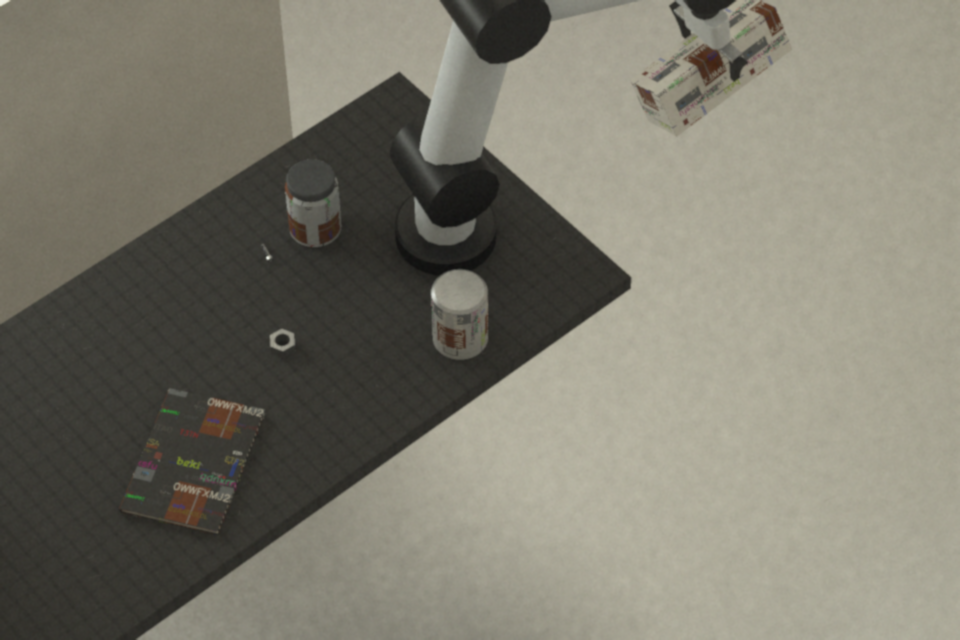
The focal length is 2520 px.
I'm wondering how far the jar at (313, 203) is from the box at (707, 69).
Answer: approx. 0.57 m
depth from camera for the box at (707, 69)
Answer: approx. 3.45 m
Find the distance between the nut at (282, 349) and the can at (460, 314).
Answer: approx. 0.25 m
